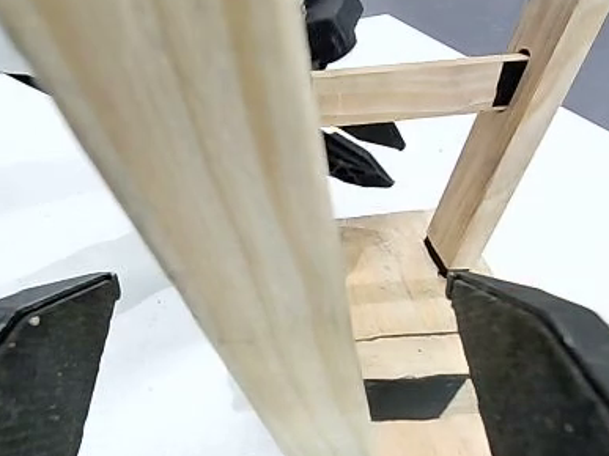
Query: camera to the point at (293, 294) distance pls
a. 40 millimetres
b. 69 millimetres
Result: b
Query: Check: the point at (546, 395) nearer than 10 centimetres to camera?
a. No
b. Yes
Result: b
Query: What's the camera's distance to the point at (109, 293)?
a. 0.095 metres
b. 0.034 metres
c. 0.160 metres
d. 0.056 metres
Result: a
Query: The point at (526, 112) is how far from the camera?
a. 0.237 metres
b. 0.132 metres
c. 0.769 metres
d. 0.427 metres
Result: a
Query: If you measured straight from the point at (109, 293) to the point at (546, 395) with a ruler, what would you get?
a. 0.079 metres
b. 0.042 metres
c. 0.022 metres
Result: a
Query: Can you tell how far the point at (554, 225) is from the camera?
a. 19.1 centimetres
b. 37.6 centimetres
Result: b
